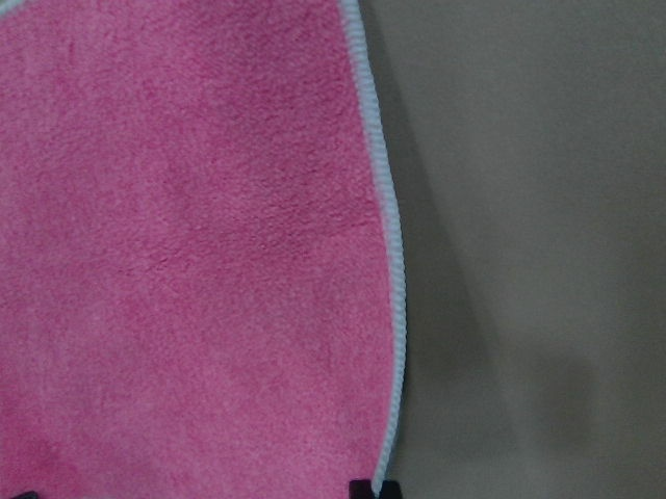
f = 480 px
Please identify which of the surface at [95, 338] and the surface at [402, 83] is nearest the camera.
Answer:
the surface at [402, 83]
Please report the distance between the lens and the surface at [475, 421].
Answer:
173 mm
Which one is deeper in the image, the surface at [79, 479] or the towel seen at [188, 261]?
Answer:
the surface at [79, 479]
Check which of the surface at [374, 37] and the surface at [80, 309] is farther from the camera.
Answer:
the surface at [80, 309]
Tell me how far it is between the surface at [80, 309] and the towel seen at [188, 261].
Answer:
61 mm
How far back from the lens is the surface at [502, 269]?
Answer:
162 mm
